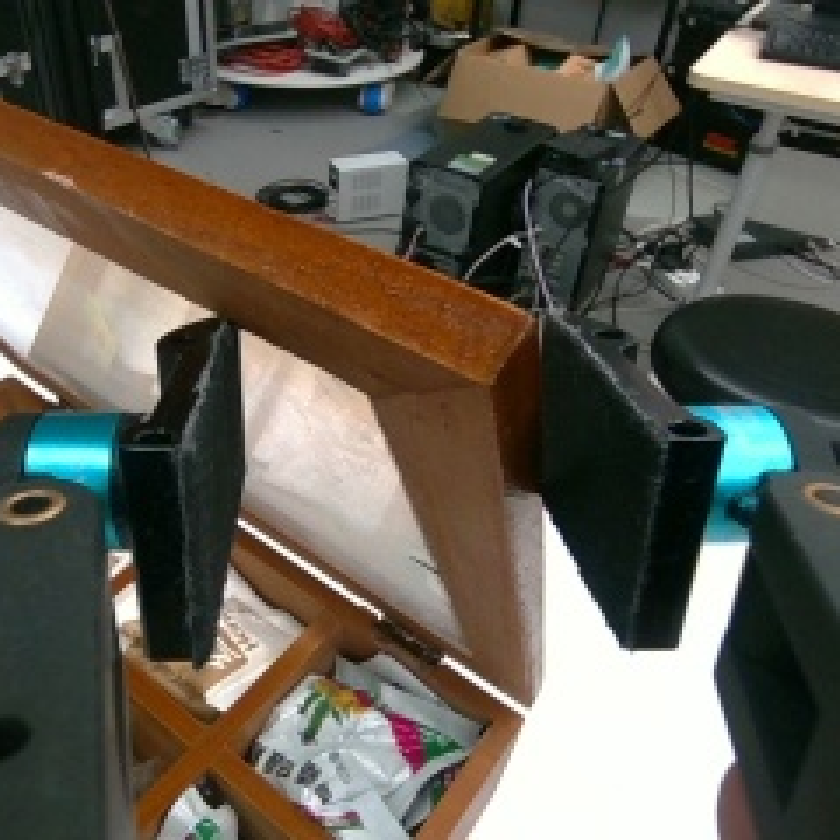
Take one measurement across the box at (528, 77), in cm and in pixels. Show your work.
Actual size ≈ 65.4 cm
Endpoints: (453, 72), (669, 89)
Size in the image = √((669 − 453)² + (89 − 72)²) = 217 px
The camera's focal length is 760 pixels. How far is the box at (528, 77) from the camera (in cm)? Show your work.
Distance = focal length × actual size / size in the image = 760 × 65.4 / 217 = 229.1 cm
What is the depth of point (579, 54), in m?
2.348
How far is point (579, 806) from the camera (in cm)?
25.7
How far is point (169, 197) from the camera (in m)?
0.121
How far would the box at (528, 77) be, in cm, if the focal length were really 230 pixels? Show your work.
Distance = focal length × actual size / size in the image = 230 × 65.4 / 217 = 69.3 cm
